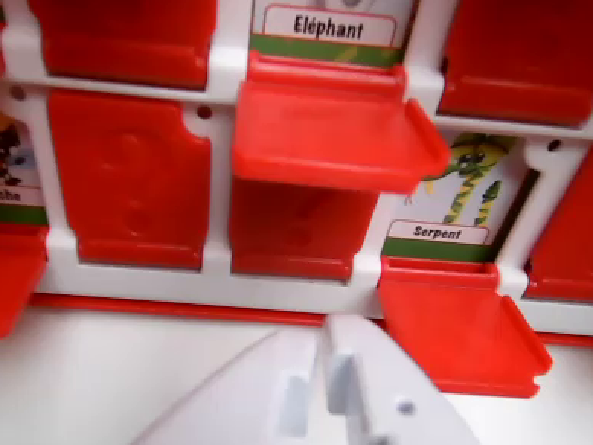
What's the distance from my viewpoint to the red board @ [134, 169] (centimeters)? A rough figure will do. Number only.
10

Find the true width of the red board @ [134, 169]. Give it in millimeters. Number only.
27

